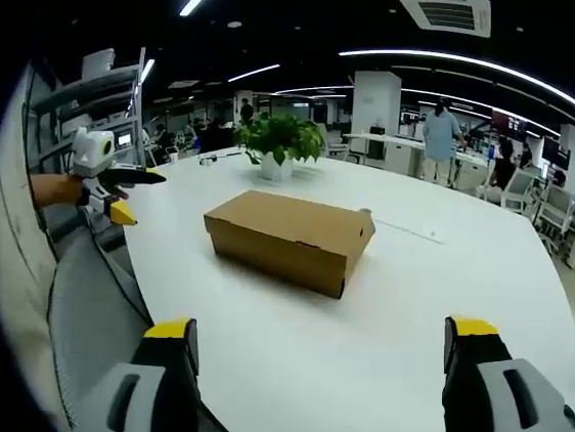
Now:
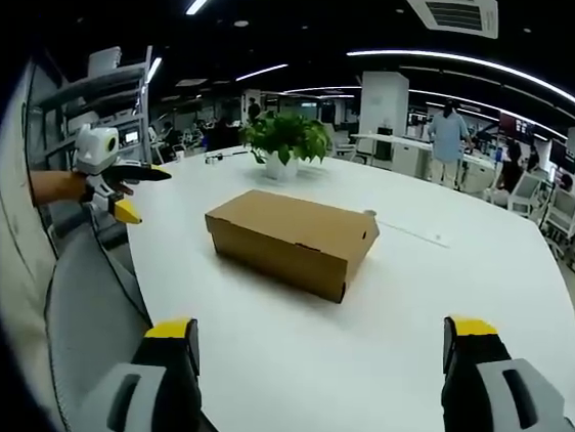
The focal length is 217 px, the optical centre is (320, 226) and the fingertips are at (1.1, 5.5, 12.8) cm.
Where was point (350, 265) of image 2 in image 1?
[349, 261]
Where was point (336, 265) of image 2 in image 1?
[335, 262]
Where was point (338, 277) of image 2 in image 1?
[337, 274]
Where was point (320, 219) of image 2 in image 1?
[318, 218]
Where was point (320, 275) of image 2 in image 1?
[320, 272]
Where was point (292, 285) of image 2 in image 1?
[292, 282]
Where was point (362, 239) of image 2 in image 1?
[360, 236]
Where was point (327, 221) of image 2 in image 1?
[326, 220]
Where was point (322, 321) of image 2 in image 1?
[322, 317]
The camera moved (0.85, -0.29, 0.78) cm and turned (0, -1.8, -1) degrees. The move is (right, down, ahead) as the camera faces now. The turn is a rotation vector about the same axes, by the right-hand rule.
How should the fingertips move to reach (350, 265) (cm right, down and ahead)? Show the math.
Match in image 1: (349, 261)
Lens distortion: small
Without the rotation = (349, 261) rotated by (0, 1.8, 1) degrees = (355, 262)
Shift in x = 355 - 350 = 5 px, too small to triangulate
Depth ≈ 30.1 cm
Right of the camera = (x - centre x) · depth / focal length = (350 - 320) · 30.1 / 217 = 4.2 cm
Down from the camera = (y - centre y) · depth / focal length = (265 - 226) · 30.1 / 217 = 5.4 cm
Offset = (right, down, depth) - fingertips = (4.2, 5.4, 30.1) - (1.1, 5.5, 12.8) = (3.1, -0.1, 17.3) cm
Between the fingers? no
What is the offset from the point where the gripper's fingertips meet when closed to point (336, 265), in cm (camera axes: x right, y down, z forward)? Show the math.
Match in image 1: (335, 262)
Lens distortion: small
Without the rotation = (335, 262) rotated by (0, 1.8, 1) degrees = (341, 262)
Shift in x = 341 - 336 = 5 px, too small to triangulate
Depth ≈ 29.4 cm
Right of the camera = (x - centre x) · depth / focal length = (336 - 320) · 29.4 / 217 = 2.2 cm
Down from the camera = (y - centre y) · depth / focal length = (265 - 226) · 29.4 / 217 = 5.3 cm
Offset = (right, down, depth) - fingertips = (2.2, 5.3, 29.4) - (1.1, 5.5, 12.8) = (1.1, -0.2, 16.6) cm
Between the fingers? no
